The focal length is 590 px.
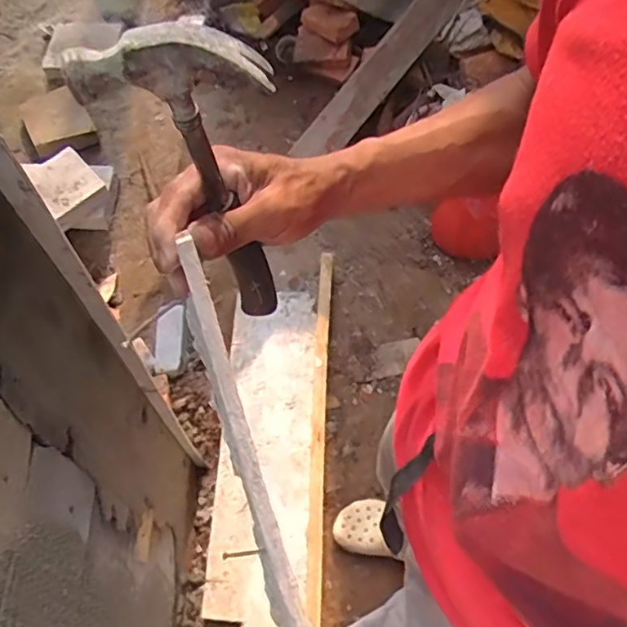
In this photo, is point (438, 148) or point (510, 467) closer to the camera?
point (510, 467)

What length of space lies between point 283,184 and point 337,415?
107.0 centimetres

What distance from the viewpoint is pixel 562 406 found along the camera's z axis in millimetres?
270

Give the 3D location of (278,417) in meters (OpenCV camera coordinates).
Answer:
(-0.081, 0.240, 1.377)

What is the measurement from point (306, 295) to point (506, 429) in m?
1.19

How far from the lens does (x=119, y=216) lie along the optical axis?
5.692 ft

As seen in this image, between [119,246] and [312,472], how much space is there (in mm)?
884

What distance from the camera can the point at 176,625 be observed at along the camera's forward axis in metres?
1.21

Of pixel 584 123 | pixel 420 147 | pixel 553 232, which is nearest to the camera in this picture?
pixel 584 123

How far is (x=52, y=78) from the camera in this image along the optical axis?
6.366ft

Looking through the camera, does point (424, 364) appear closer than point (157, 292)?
Yes

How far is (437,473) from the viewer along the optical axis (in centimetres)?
43.7

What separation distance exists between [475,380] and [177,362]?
1238 millimetres

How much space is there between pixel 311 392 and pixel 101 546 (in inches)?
27.78

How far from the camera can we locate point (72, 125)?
201.4cm

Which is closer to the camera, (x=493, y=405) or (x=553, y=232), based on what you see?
(x=553, y=232)

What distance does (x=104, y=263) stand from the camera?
5.463ft

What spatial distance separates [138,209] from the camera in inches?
71.20

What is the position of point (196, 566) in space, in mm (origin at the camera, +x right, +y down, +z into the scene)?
(-254, 547, 1289)

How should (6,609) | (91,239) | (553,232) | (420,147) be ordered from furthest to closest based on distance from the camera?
(91,239) → (6,609) → (420,147) → (553,232)

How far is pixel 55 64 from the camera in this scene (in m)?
1.94

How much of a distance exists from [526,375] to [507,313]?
0.107ft

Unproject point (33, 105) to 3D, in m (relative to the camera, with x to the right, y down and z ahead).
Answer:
(-0.902, -0.669, 1.835)
